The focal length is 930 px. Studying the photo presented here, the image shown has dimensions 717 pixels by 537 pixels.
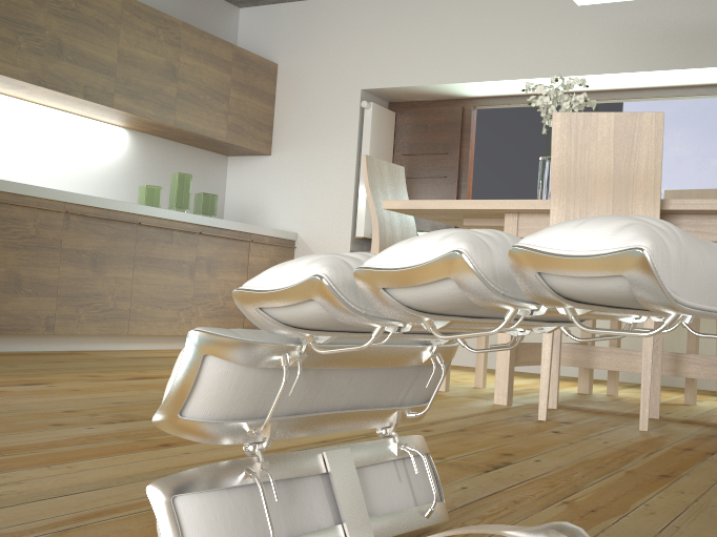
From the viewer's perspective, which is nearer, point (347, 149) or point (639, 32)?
point (639, 32)

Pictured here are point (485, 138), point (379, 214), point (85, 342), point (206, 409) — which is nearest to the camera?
point (206, 409)

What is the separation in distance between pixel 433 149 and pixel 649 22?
1.68m

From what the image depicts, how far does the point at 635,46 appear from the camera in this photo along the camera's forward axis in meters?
5.36

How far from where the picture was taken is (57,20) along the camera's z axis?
4889mm

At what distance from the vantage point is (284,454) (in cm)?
116

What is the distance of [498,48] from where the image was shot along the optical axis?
5786mm

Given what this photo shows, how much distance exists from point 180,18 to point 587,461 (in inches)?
193

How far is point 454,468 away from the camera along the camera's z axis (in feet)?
6.61

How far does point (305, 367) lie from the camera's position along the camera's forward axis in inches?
44.3

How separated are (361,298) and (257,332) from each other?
18cm

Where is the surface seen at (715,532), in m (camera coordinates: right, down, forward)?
(0.59, 0.44, 1.55)

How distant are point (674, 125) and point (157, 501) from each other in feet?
17.1

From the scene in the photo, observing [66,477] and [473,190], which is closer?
[66,477]

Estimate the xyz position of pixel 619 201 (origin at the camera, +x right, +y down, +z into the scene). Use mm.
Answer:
(858, -221, 3044)

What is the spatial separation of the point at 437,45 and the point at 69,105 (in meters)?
2.32

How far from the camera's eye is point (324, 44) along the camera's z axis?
644 cm

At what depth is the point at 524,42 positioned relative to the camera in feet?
18.7

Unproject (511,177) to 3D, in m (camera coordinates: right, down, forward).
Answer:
(1.01, -0.61, 6.15)

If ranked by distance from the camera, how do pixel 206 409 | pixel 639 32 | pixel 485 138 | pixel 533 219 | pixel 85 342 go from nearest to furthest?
pixel 206 409 → pixel 533 219 → pixel 85 342 → pixel 639 32 → pixel 485 138

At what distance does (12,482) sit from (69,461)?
0.73ft

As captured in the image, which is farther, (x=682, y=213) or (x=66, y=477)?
(x=682, y=213)

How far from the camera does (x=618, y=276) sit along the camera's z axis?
76 centimetres
